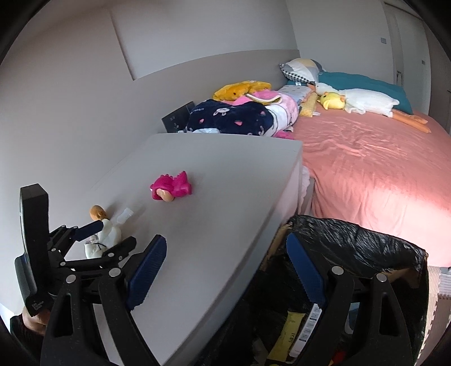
| the pink sheet at (x=364, y=169) observed depth (inches) | 22.3 |
| camera-to-pink dinosaur toy at (x=168, y=187) distance (inches) | 9.7 |
| the pink dinosaur toy at (x=168, y=187) width (inches) | 1.6 |
